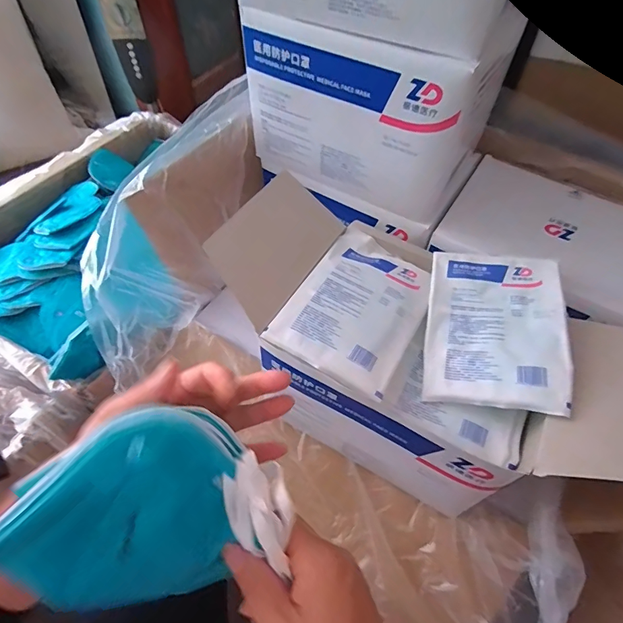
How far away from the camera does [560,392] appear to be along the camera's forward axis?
1.132 ft

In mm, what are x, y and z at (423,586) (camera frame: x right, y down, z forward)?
(132, 323, 467)

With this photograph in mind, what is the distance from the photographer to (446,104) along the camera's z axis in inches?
14.95

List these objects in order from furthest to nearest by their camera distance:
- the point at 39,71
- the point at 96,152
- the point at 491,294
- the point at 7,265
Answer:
the point at 39,71, the point at 96,152, the point at 7,265, the point at 491,294

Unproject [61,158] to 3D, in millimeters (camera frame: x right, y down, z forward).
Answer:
(-499, -306, 795)

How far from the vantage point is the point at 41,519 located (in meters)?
0.180

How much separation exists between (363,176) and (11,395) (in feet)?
1.744

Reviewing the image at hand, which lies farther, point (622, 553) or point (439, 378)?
point (622, 553)

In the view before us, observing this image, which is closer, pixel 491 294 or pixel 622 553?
pixel 491 294

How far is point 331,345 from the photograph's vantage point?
37.9 cm

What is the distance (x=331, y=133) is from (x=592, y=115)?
336 millimetres

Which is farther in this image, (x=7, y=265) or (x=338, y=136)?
(x=7, y=265)

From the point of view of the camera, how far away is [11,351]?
1.793 feet

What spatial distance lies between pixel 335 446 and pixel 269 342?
0.171m

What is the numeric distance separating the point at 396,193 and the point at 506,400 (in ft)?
0.875

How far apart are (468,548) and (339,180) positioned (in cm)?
46.9

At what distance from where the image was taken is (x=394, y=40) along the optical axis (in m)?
0.371

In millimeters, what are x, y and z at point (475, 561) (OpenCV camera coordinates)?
(185, 283, 452)

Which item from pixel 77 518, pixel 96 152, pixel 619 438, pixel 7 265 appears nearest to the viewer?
pixel 77 518

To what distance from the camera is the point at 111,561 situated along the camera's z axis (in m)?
0.202

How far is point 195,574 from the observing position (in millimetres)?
236

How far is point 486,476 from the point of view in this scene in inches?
13.29

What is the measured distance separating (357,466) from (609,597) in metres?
0.338
